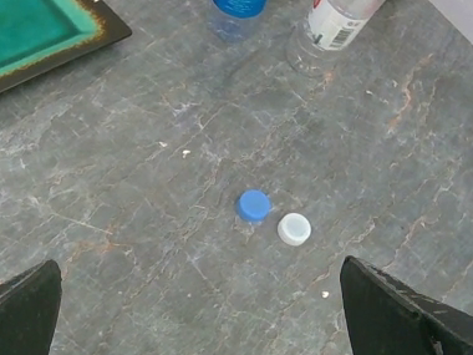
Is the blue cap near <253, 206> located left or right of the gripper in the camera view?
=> Right
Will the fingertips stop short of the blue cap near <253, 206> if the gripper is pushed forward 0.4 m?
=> No
